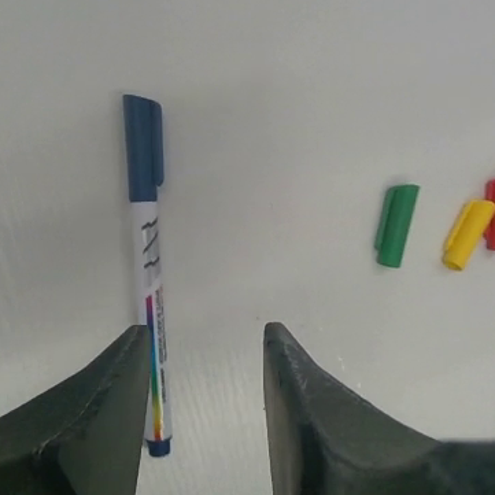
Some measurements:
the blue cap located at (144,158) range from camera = 0.203m
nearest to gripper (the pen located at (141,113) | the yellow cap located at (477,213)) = the pen
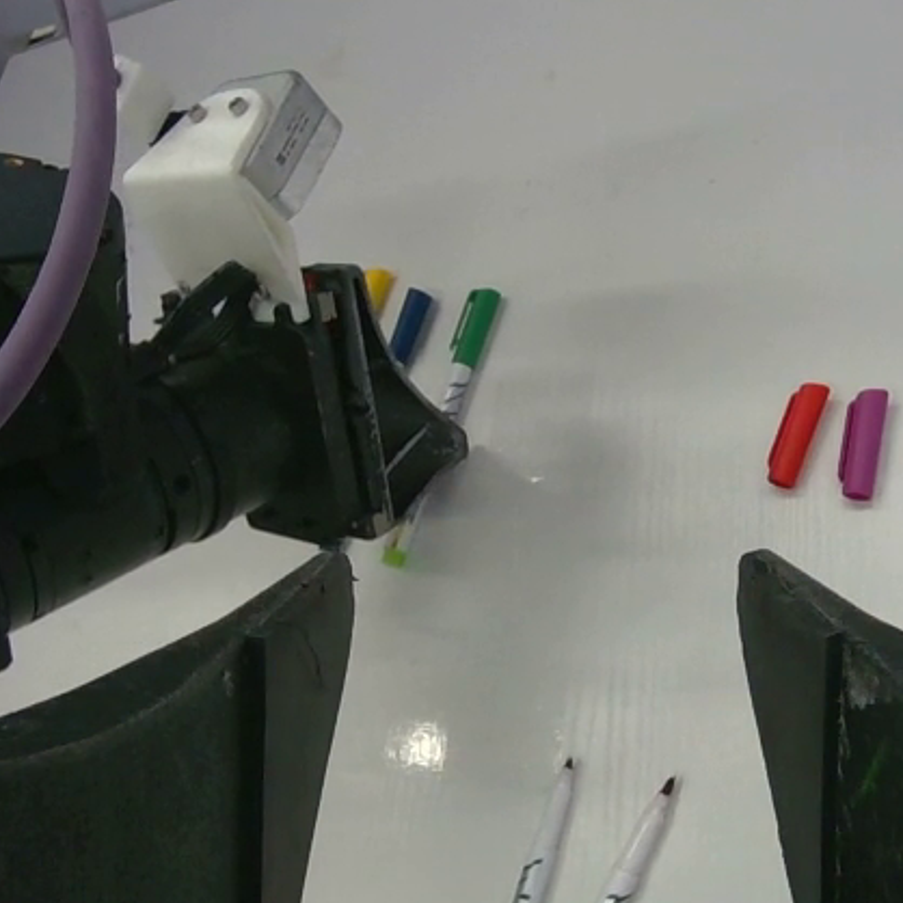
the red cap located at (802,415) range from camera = 0.326m
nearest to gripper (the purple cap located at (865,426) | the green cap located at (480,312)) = the purple cap
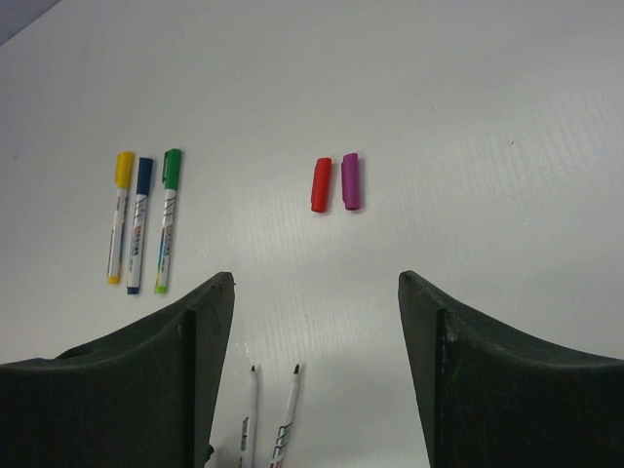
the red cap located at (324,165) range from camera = 0.296m
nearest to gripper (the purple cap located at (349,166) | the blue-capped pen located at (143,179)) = the purple cap
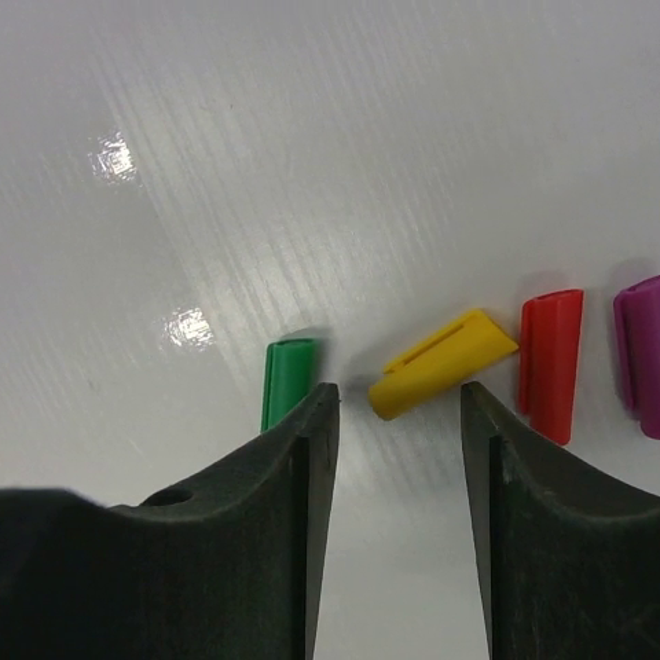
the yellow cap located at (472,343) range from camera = 0.142m
